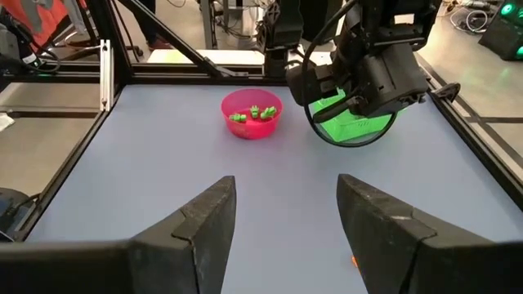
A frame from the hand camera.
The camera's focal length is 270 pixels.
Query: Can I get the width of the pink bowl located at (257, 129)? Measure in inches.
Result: Edge to edge, the pink bowl located at (257, 129) spans 4.4 inches.
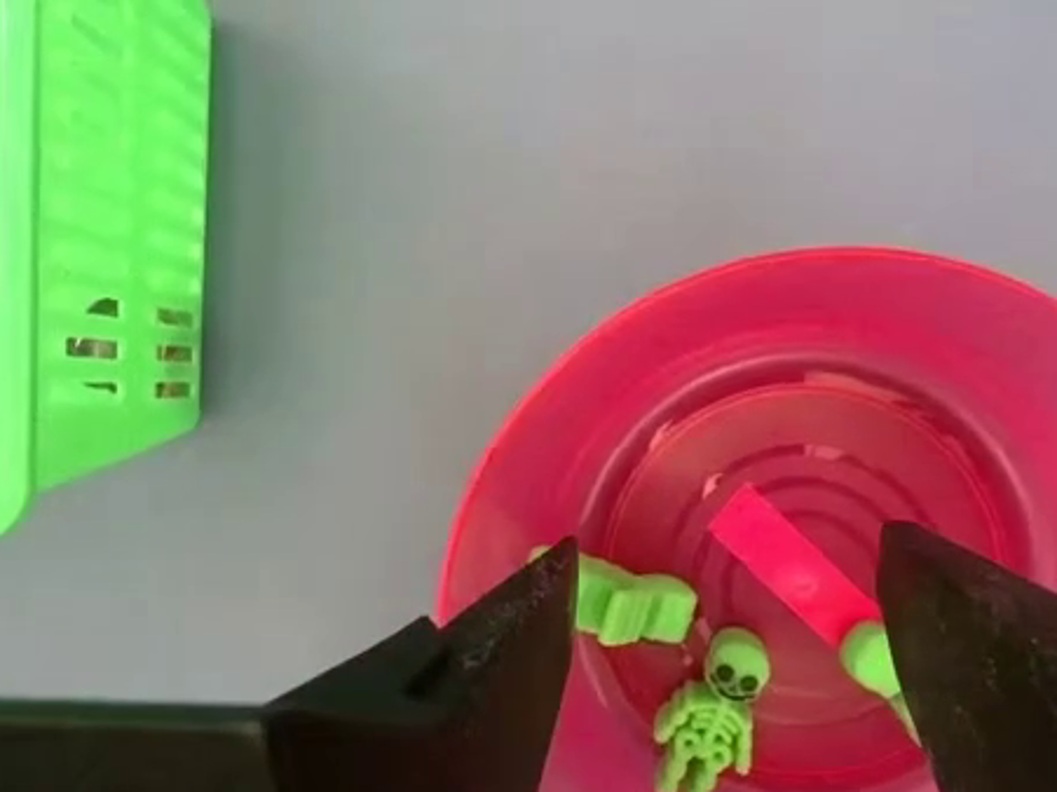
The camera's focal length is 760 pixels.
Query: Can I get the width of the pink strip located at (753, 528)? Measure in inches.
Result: Edge to edge, the pink strip located at (753, 528) spans 0.5 inches.
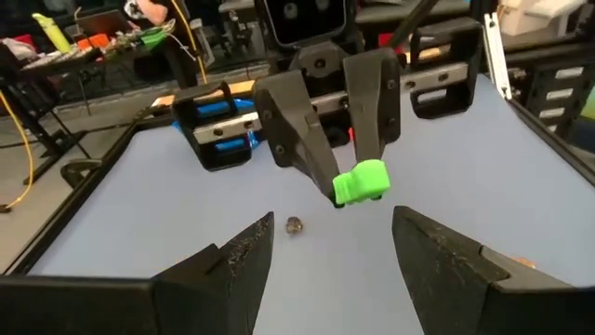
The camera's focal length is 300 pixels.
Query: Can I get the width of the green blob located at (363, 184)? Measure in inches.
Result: Edge to edge, the green blob located at (363, 184) spans 0.5 inches.
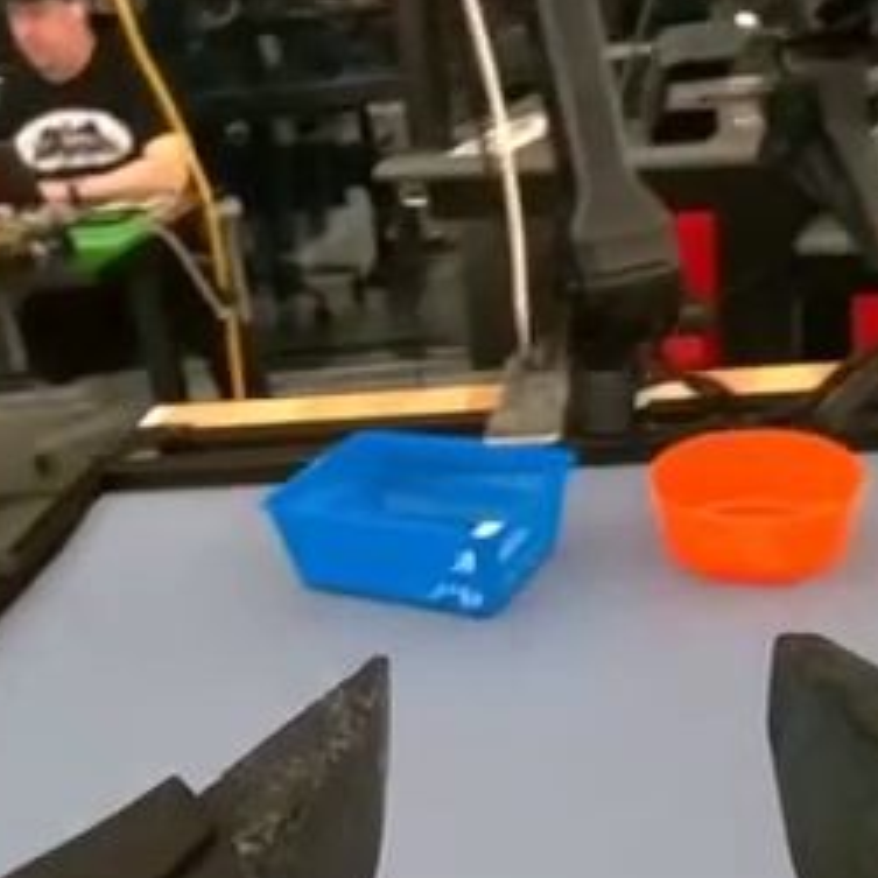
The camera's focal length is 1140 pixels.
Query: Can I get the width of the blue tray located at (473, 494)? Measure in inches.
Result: Edge to edge, the blue tray located at (473, 494) spans 6.7 inches.
